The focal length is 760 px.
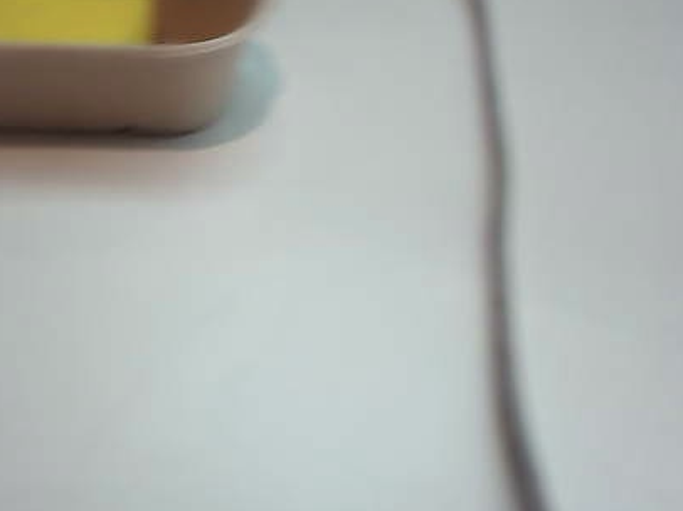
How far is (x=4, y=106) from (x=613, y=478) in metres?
0.27

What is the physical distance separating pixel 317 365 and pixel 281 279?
40 mm

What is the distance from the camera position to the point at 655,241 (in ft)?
0.97

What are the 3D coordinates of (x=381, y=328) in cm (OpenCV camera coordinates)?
(1.3, 2.4, 25.6)

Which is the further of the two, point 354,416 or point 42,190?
point 42,190

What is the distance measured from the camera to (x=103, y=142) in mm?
325

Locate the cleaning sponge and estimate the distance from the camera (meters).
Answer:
(27, 14), 0.344 meters

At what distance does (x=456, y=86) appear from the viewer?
37.2cm

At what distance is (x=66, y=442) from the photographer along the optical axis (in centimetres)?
21.7

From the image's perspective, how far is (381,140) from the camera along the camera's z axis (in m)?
0.34

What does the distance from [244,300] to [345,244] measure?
0.05 m

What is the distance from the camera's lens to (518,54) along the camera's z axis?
1.301 ft

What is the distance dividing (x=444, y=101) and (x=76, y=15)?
0.573 ft

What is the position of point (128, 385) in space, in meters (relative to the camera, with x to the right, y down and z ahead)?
(-0.066, 0.040, 0.233)

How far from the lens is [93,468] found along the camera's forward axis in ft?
0.70

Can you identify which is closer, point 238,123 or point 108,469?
point 108,469

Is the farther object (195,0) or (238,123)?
(195,0)

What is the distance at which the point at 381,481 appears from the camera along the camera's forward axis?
0.21 metres
